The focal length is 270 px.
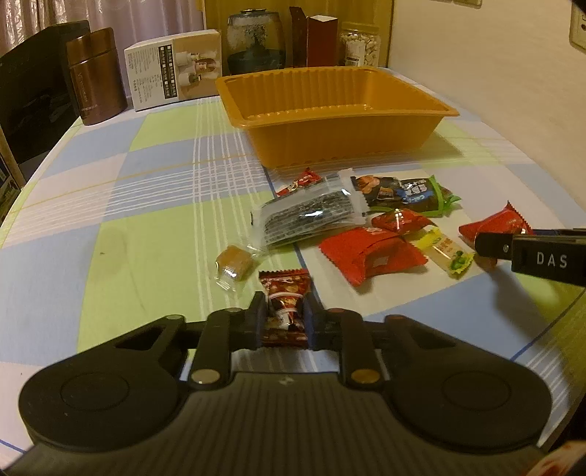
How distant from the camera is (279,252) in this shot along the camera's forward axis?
20.7 centimetres

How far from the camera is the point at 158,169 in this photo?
0.956ft

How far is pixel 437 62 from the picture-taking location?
1.611ft

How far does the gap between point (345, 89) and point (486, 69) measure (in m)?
0.321

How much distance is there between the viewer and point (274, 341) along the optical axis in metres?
0.143

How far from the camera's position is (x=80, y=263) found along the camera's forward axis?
0.192 metres

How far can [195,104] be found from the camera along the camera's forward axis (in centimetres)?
44.6

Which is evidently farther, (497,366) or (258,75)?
(258,75)

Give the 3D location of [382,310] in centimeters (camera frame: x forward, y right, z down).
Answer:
(16.8, 6.3, 5.2)

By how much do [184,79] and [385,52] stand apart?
579mm

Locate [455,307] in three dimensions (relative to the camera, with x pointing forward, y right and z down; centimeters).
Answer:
(16.4, 12.1, 5.4)

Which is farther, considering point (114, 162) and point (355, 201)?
point (114, 162)

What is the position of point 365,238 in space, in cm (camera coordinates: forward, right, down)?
(17.9, 5.3, 0.4)

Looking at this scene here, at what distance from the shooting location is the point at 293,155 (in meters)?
0.270

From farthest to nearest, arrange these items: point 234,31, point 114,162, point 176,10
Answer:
point 176,10 → point 234,31 → point 114,162

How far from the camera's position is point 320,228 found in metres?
0.192

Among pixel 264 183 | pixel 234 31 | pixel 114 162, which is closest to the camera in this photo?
pixel 264 183

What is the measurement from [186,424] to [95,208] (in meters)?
0.282

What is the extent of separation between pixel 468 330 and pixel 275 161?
0.760 feet

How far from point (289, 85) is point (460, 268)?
0.347 meters

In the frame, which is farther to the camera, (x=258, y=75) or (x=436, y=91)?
(x=436, y=91)

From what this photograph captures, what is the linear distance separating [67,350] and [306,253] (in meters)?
0.198

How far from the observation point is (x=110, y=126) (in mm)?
407
